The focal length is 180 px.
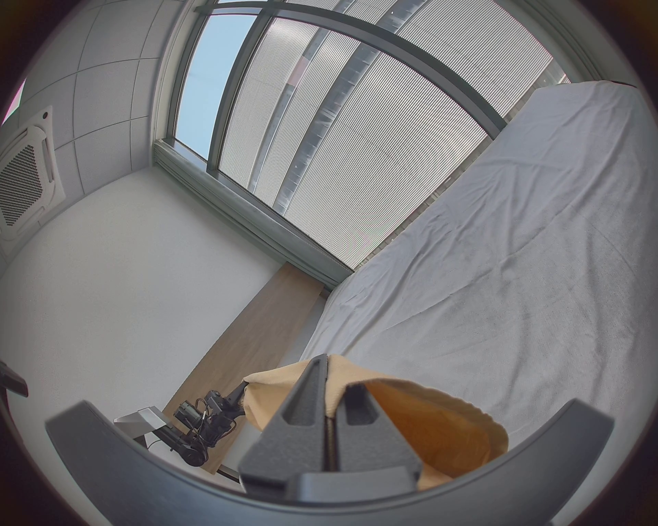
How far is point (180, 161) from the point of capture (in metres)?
1.230

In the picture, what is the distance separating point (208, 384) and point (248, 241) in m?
1.180

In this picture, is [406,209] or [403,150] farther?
[406,209]

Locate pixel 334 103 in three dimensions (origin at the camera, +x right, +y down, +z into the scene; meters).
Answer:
(0.039, -0.973, 0.858)

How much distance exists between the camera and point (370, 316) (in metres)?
0.677

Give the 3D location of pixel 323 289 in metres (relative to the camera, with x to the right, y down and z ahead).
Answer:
(-0.043, 0.228, 1.535)

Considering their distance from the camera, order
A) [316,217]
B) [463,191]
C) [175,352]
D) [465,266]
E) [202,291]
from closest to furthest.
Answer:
[465,266]
[463,191]
[175,352]
[202,291]
[316,217]

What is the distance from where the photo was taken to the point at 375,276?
36.43 inches

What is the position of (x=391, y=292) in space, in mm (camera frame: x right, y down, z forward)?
(238, 111, 647)

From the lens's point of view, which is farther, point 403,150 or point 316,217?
point 316,217

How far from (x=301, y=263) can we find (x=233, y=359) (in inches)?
33.80

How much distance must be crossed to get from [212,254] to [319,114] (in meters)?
1.281

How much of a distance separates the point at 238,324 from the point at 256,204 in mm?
968

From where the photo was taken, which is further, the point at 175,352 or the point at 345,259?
the point at 345,259

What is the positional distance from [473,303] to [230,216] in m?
1.685

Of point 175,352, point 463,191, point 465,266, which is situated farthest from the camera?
point 175,352

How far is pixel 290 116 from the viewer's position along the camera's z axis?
978 mm

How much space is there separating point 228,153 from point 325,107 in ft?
3.185

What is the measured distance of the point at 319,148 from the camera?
1052mm

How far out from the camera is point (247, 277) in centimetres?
131.8

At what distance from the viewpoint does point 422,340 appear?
1.211 feet

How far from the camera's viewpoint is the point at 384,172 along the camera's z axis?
997mm

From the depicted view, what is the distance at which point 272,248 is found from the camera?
1449mm
